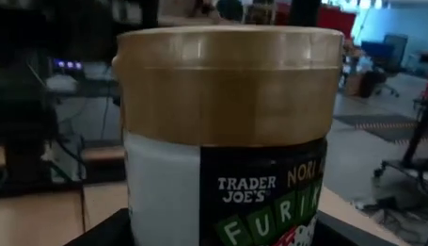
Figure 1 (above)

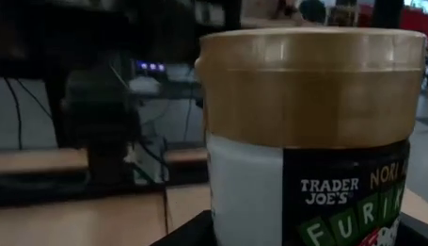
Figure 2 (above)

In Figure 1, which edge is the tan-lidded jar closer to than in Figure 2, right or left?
left

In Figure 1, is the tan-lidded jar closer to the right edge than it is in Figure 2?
no

